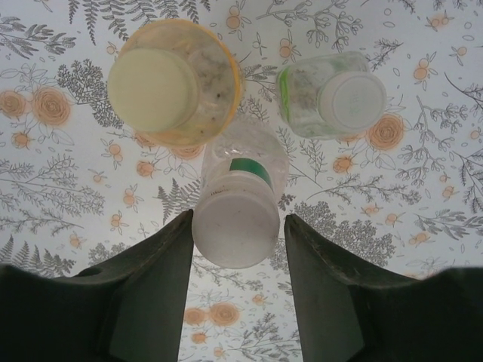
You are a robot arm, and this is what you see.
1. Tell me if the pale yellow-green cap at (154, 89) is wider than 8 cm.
No
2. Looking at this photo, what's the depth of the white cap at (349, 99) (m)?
0.154 m
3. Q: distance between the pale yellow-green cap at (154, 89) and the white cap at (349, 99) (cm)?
10.1 cm
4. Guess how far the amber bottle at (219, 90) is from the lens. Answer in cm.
13.8 cm
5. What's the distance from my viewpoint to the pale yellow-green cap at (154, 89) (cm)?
10.2 cm
